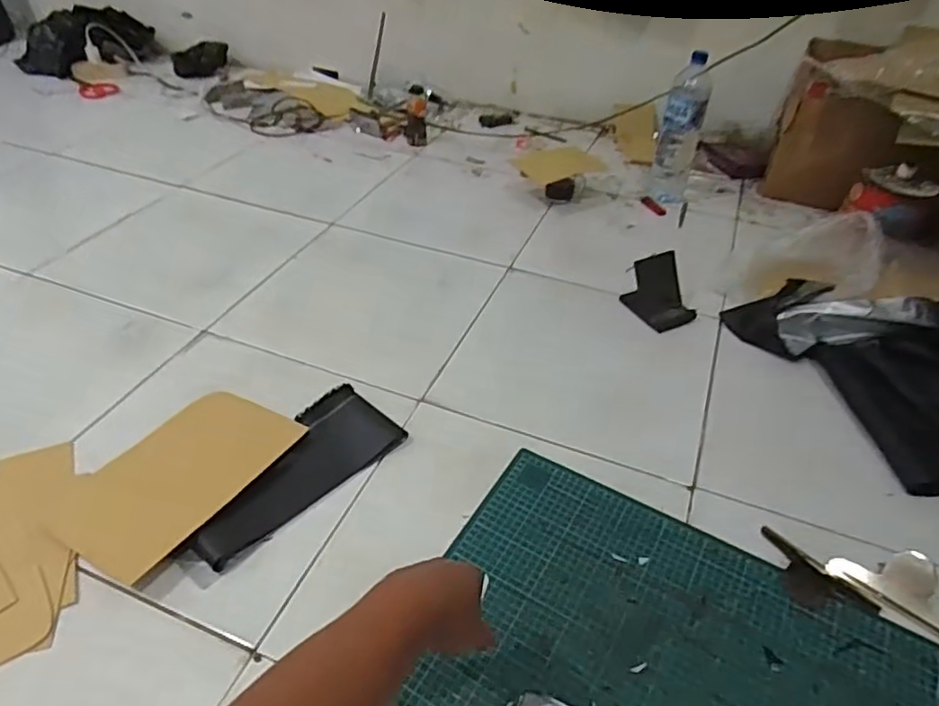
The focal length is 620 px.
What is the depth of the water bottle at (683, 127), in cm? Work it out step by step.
Endpoints: (699, 49), (659, 203)
Actual span: about 35.7 cm
Span in pixels = sqrt((699 - 659)^2 + (203 - 49)^2) = 159 px
Distance from the camera = focal length * actual span / span in pixels = 620 * 35.7 / 159 = 139.2 cm
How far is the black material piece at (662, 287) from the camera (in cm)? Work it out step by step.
Endpoints: (640, 259), (666, 331)
Actual span: about 13.5 cm
Span in pixels = sqrt((666 - 640)^2 + (331 - 259)^2) = 77 px
Distance from the camera = focal length * actual span / span in pixels = 620 * 13.5 / 77 = 108.7 cm
